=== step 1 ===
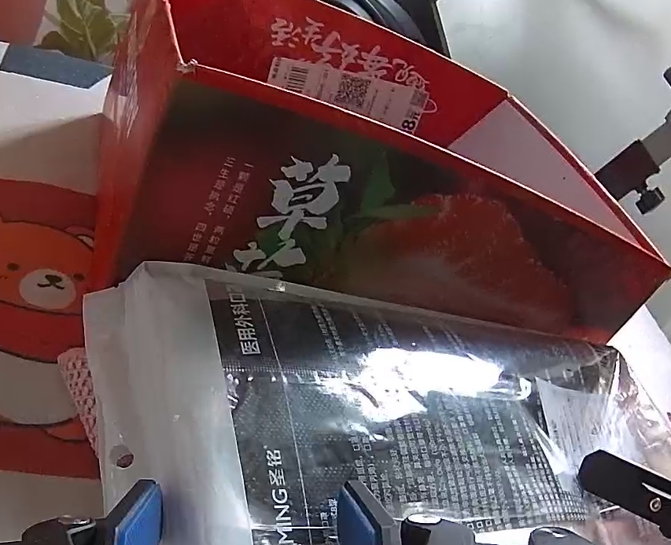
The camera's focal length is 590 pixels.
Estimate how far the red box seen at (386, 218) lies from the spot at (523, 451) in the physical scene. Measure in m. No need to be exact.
0.11 m
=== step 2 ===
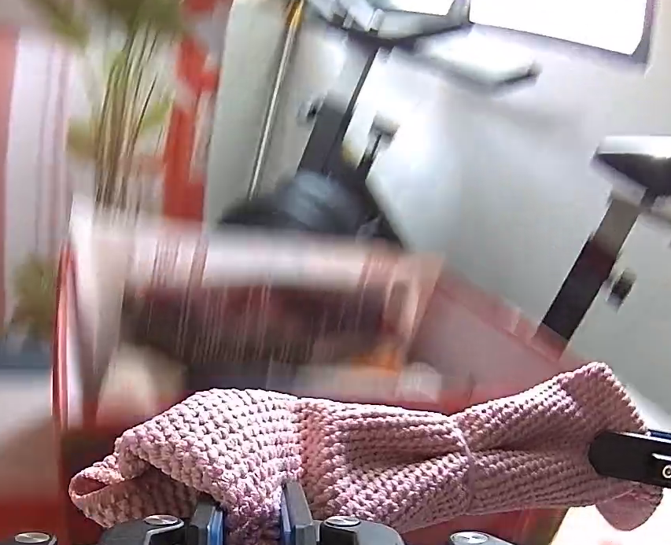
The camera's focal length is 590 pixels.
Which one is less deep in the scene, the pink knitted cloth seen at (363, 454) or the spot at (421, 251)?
The pink knitted cloth seen at (363, 454)
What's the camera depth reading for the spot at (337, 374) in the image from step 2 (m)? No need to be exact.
0.41 m
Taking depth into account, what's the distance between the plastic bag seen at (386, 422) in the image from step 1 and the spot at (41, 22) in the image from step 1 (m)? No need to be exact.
0.77 m
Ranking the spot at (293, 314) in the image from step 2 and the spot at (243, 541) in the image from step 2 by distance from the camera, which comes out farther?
The spot at (293, 314) in the image from step 2
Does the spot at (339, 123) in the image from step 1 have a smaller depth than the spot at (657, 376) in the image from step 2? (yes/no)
Yes
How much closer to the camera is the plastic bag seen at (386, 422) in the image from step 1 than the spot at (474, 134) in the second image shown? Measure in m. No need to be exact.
1.13 m
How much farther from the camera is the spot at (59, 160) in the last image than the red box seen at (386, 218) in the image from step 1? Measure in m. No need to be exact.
0.54 m
